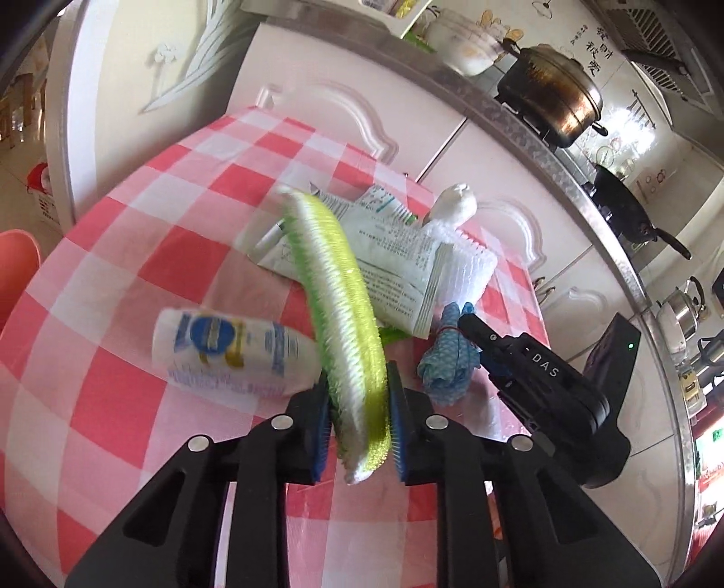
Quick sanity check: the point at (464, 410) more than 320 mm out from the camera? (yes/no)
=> no
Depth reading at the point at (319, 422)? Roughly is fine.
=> around 81 mm
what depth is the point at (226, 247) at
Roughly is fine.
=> around 196 mm
